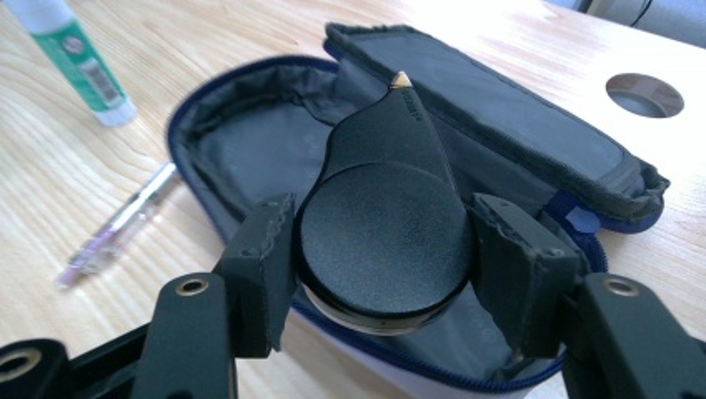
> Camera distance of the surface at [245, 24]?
Roughly 0.328 metres.
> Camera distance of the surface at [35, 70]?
Roughly 0.297 metres.
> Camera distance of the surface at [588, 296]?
Roughly 0.063 metres.
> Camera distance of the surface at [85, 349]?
Roughly 0.170 metres.
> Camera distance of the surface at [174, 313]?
Roughly 0.060 metres.
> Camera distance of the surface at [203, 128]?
Roughly 0.210 metres.
